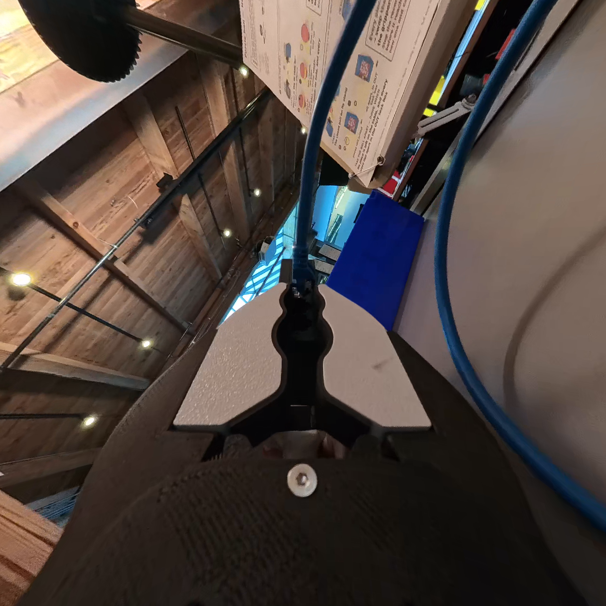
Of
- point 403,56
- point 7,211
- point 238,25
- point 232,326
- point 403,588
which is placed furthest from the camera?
point 238,25

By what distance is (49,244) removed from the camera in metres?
2.436

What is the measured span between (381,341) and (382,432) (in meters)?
0.034

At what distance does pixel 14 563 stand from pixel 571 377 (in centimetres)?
100.6

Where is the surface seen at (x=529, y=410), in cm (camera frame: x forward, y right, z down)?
(9.7, 8.6, 4.1)

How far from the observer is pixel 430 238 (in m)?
0.344

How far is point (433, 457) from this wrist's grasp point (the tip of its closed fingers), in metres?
0.101

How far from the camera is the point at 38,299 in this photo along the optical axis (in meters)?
2.558

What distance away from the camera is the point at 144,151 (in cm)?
292.9

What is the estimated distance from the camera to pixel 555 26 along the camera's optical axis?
23.4cm

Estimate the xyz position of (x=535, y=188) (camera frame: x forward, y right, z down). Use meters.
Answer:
(0.157, 0.144, -0.071)

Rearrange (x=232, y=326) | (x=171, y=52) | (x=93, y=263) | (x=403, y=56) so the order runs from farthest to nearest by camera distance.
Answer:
(x=93, y=263) → (x=171, y=52) → (x=403, y=56) → (x=232, y=326)

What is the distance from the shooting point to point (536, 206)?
0.150 metres

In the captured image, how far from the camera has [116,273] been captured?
3.277 metres

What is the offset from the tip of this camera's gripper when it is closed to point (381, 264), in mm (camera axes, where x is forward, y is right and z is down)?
(225, 113, -49)

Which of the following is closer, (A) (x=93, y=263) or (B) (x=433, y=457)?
(B) (x=433, y=457)

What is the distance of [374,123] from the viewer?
0.341m

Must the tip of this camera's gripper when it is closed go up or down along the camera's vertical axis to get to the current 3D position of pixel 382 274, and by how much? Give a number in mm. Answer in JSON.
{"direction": "up", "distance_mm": 33}

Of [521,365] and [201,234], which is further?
[201,234]

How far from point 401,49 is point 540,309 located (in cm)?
31.9

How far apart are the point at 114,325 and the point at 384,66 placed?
423.4 cm

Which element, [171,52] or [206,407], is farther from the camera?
[171,52]

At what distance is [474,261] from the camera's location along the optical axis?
7.63 inches

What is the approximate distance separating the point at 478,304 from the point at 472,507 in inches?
5.73

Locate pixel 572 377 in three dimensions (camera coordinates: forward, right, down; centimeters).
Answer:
(8.7, 9.2, 2.5)

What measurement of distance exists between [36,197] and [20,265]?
74.7cm

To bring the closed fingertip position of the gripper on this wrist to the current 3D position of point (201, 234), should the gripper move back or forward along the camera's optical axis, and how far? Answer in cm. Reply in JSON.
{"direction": "forward", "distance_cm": 399.4}
